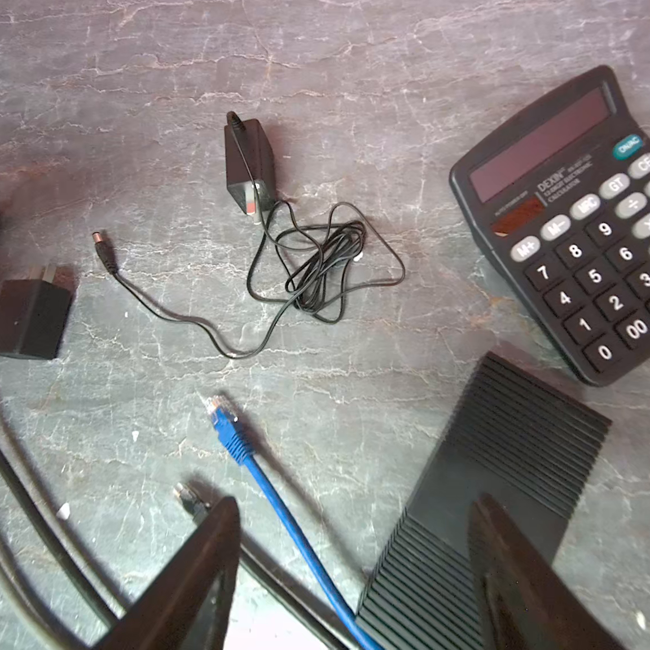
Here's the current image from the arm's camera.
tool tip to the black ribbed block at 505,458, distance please 12.5 centimetres.
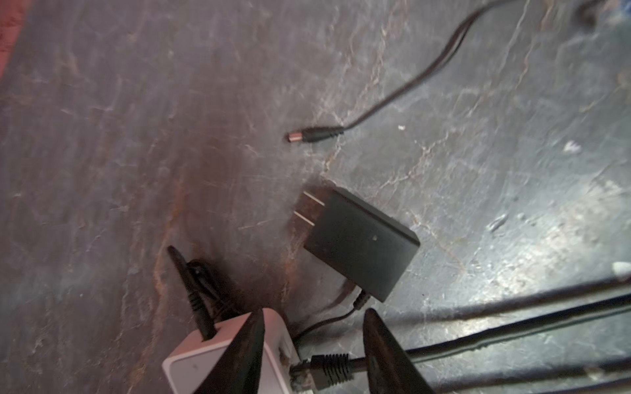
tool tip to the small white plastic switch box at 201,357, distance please 7.8 centimetres.
